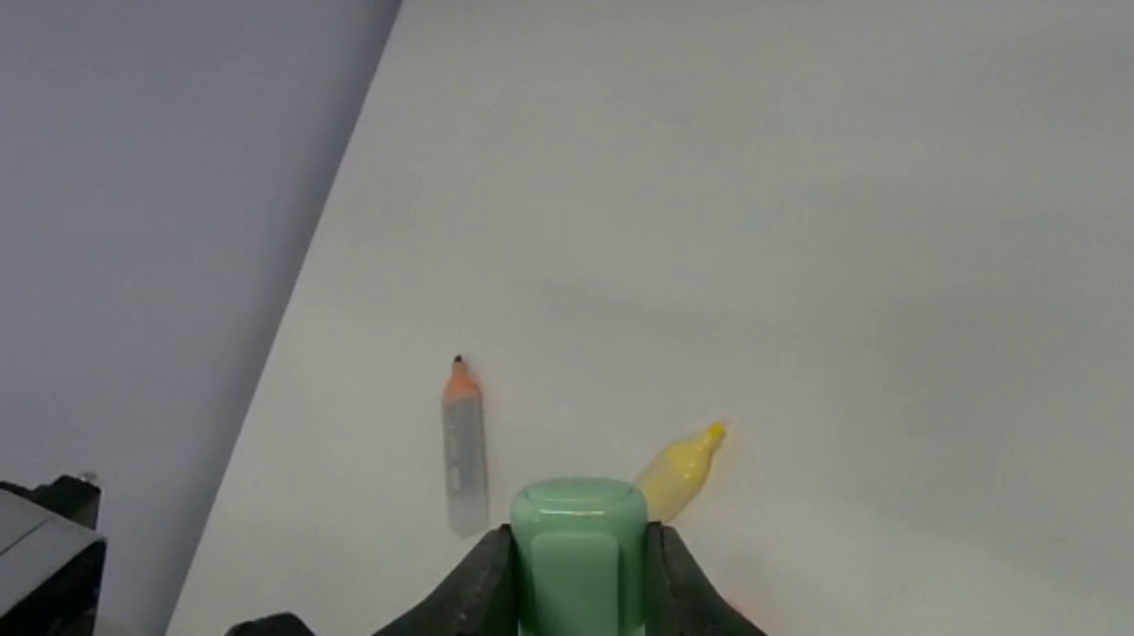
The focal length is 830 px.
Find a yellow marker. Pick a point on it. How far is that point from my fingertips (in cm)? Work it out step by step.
Where the fingertips would meet: pixel (585, 549), depth ≈ 14.9 cm
Yellow marker: pixel (673, 479), depth ≈ 34.9 cm
Ahead = object depth − fingertip depth = 34.9 − 14.9 = 20.0 cm
Right of the fingertips ≈ 3.0 cm
Down from the fingertips ≈ -0.4 cm
Distance = √(ahead² + right² + down²) = √(20.0² + 3.0² + (-0.4)²) = 20.2 cm
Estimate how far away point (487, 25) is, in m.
0.538
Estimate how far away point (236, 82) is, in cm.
56.8
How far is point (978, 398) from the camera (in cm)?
28.7
